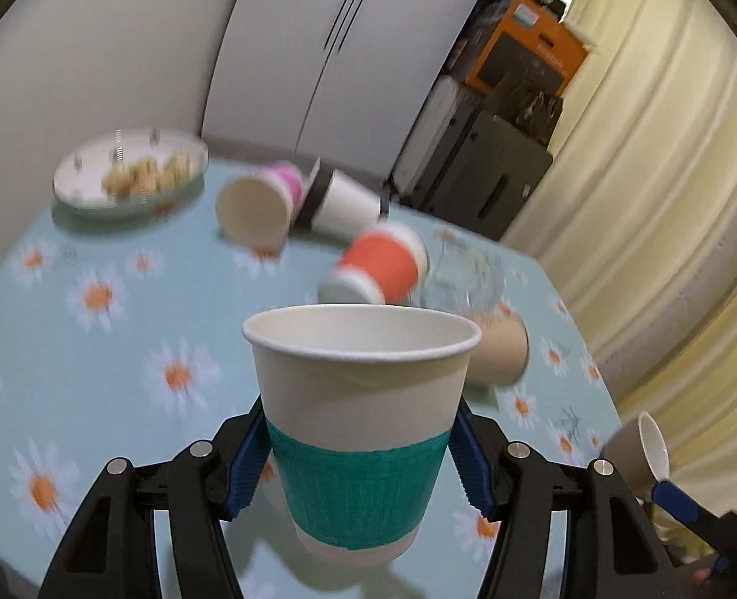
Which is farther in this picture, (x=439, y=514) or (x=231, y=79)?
(x=231, y=79)

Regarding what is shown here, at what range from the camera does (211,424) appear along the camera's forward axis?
161mm

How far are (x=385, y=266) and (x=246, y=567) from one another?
22.9 centimetres

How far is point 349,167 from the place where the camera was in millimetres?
1488

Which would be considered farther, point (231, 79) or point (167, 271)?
point (231, 79)

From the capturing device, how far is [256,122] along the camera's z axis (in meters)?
1.23

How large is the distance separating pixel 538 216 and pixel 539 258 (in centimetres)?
17.3

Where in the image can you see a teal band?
(360, 496)

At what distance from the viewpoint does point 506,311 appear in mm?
383

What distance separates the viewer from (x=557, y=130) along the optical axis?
0.97 m

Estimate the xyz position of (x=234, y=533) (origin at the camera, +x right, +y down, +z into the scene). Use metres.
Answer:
(-0.073, 0.127, 0.122)

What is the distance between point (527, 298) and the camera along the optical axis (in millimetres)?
438

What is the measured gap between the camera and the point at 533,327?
0.39 meters

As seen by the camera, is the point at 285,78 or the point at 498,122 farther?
the point at 285,78

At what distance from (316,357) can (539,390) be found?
0.32 m

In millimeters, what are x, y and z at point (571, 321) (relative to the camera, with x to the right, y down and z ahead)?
(359, 35, 461)

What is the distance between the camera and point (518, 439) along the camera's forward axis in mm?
243

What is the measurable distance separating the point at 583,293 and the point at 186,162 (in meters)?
1.11
